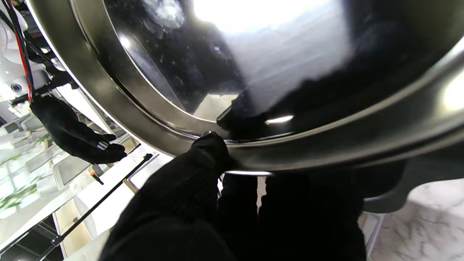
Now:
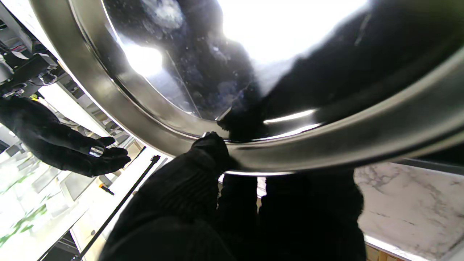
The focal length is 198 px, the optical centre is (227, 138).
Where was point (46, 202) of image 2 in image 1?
[37, 182]
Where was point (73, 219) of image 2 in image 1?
[60, 202]
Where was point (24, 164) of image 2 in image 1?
[21, 142]
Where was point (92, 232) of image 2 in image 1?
[75, 219]
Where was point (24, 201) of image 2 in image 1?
[15, 178]
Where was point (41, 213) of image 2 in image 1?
[30, 192]
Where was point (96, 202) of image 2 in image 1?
[85, 189]
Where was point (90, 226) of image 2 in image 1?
[73, 213]
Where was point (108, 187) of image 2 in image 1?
[99, 176]
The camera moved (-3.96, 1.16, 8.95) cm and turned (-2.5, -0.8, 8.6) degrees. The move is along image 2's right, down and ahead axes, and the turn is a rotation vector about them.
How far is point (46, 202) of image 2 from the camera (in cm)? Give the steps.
Same point in image 1: (37, 182)
Lens distortion: small
Corrected for the turn = (37, 182) rotated by (2.5, 0.8, -8.6) degrees = (52, 199)
Shift in x = 52 − 46 = 6 px, too small to triangulate
Depth ≈ 136.0 cm
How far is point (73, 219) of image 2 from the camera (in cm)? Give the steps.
Same point in image 1: (60, 202)
Lens distortion: small
Corrected for the turn = (60, 202) rotated by (2.5, 0.8, -8.6) degrees = (78, 215)
Shift in x = 78 − 73 = 5 px, too small to triangulate
Depth ≈ 119.0 cm
